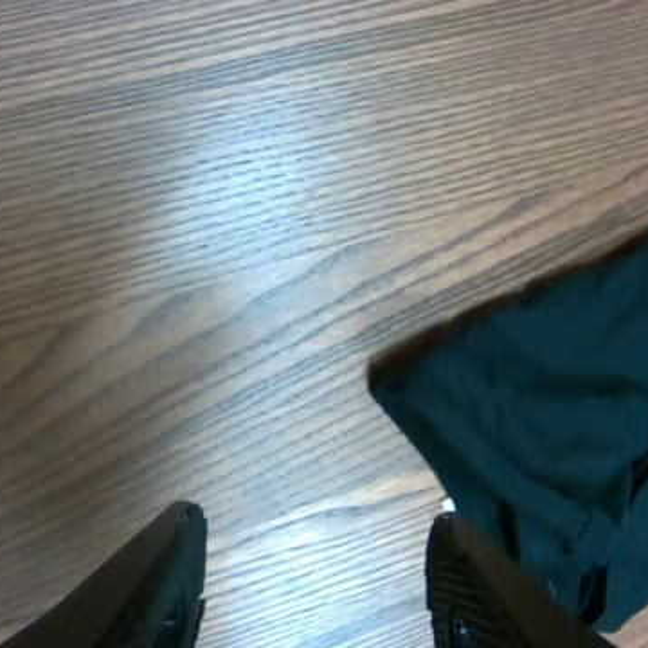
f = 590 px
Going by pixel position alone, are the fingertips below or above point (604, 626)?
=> Above
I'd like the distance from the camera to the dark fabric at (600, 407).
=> 12.1 in
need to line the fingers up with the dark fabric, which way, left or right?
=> Right
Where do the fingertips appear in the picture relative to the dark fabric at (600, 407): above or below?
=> Below
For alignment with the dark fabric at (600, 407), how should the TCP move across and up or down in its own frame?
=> 5.8 in to the right, 4.0 in down
